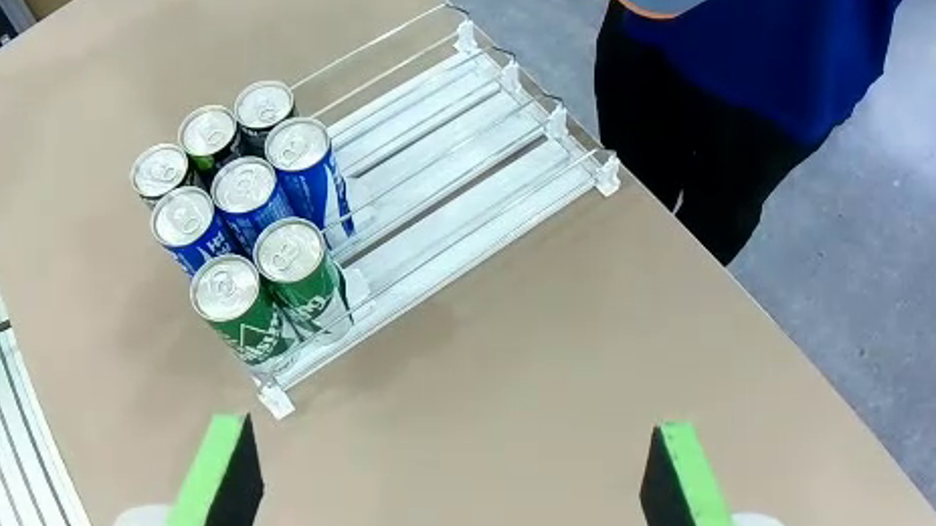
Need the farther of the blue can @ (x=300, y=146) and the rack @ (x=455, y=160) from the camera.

rack

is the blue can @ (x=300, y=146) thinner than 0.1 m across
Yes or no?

yes

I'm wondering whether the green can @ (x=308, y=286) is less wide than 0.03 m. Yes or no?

no

